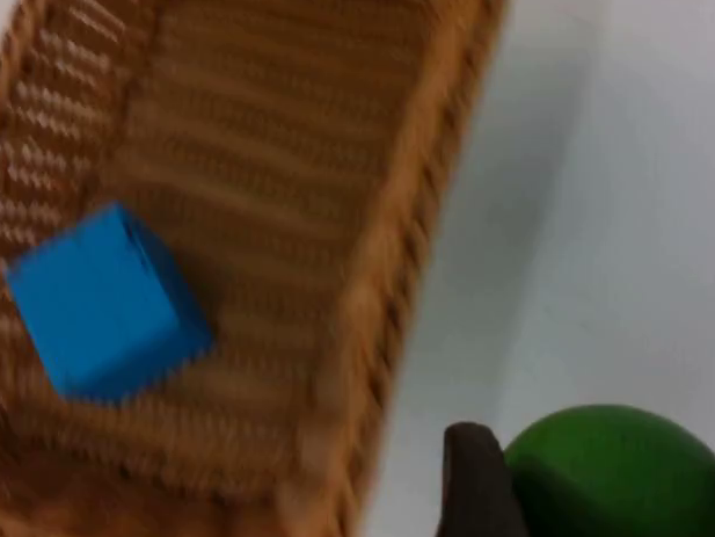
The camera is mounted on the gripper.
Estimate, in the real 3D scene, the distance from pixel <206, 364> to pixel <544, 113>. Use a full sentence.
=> distance from pixel <206, 364> to pixel <544, 113> is roughly 19.1 centimetres
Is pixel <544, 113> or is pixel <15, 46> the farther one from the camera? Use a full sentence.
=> Between pixel <544, 113> and pixel <15, 46>, the object deeper in the scene is pixel <544, 113>.
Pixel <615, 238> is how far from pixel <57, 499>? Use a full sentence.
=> The vector from pixel <57, 499> to pixel <615, 238> has a length of 25.1 centimetres.
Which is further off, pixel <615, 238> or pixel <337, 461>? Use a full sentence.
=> Looking at pixel <615, 238> and pixel <337, 461>, the one further back is pixel <615, 238>.
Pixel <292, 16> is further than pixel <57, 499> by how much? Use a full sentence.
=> Subtracting the depth of pixel <57, 499> from that of pixel <292, 16> gives 8.0 centimetres.
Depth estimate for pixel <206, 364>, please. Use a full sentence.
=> Seen from the camera, pixel <206, 364> lies at a depth of 29.8 centimetres.
